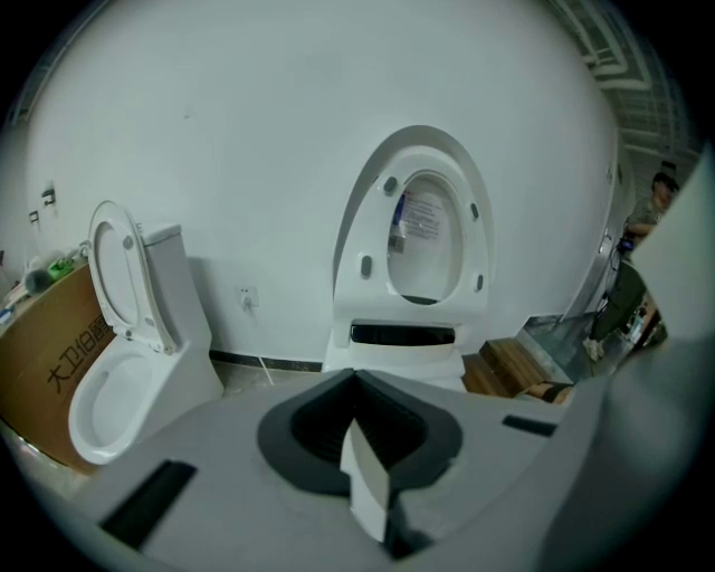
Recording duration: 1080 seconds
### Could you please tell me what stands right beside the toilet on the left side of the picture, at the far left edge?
A large brown cardboard box stands next to that toilet.

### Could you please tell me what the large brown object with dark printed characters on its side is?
A cardboard box

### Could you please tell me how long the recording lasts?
1080 seconds

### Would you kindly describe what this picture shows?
A fisheye view of a white-walled room with two white fixtures whose lids are up, a cardboard box on the left, a person at the far right, and part of a gripper in the foreground.

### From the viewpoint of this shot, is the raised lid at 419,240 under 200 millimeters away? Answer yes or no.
No.

